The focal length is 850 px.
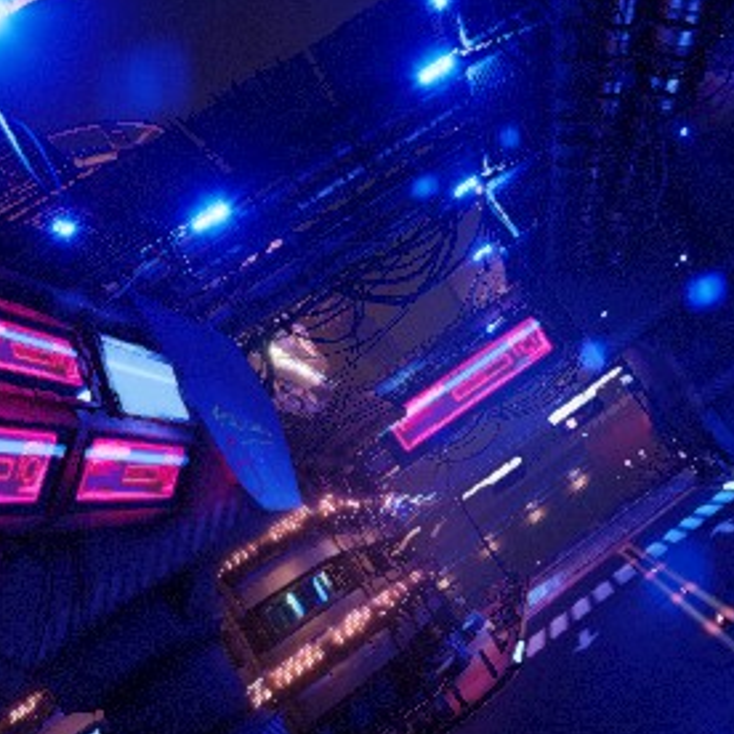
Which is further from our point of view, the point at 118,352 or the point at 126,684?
the point at 126,684

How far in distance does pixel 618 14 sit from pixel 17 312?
1284 centimetres

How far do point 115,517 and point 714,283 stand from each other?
102 ft

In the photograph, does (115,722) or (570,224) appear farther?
(570,224)

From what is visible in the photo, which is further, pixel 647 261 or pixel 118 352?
pixel 647 261

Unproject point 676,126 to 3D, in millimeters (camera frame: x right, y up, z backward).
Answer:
(9479, 7363, -24094)

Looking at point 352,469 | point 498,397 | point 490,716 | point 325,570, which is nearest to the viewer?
point 490,716

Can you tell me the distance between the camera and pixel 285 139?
3013 cm

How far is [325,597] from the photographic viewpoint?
3751 centimetres

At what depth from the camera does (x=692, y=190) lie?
3619cm

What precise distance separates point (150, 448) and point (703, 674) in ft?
37.5

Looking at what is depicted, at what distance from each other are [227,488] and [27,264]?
20.9 ft

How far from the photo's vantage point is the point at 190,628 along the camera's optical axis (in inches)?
858

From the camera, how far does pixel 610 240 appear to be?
33.2 metres

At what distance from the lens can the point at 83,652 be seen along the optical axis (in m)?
21.4

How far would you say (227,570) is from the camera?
36137 mm

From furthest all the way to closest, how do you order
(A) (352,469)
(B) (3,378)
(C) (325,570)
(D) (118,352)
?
(A) (352,469) > (C) (325,570) > (D) (118,352) > (B) (3,378)

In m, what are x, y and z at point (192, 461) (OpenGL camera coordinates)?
(-3.55, -1.87, -20.44)

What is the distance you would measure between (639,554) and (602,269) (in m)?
12.8

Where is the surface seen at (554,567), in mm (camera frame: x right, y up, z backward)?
(12473, -12662, -56270)

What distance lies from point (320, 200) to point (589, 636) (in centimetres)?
1699

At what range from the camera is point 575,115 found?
22.8m

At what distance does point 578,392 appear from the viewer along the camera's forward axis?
43.8 m
